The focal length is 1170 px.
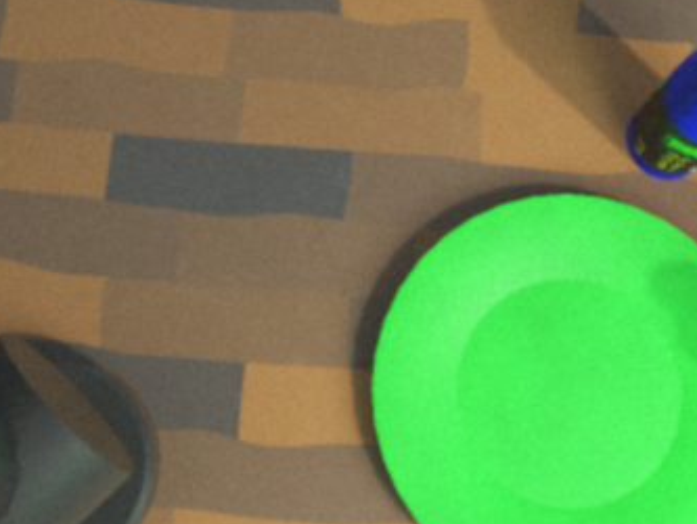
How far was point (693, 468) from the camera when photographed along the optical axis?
73.0 cm

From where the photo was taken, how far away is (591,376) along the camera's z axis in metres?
0.743

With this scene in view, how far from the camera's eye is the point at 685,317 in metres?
0.741

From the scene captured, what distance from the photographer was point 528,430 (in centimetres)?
73.9

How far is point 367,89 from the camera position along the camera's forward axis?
0.772 metres

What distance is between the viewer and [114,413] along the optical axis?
712 mm

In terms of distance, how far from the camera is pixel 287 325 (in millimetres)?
752

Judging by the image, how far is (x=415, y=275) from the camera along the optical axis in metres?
0.739
